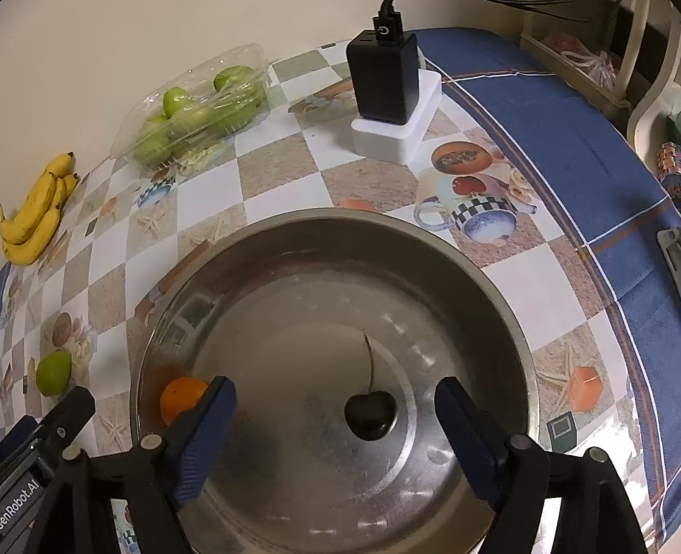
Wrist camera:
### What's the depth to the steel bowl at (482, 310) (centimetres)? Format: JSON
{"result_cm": 14.1}

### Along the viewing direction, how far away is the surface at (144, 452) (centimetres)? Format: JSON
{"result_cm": 5.9}

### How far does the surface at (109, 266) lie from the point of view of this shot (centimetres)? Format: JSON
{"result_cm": 23.6}

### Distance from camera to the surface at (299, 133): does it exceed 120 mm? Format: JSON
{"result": true}

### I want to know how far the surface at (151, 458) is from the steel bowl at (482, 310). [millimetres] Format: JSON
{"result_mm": 151}

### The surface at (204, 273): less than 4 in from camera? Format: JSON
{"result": false}

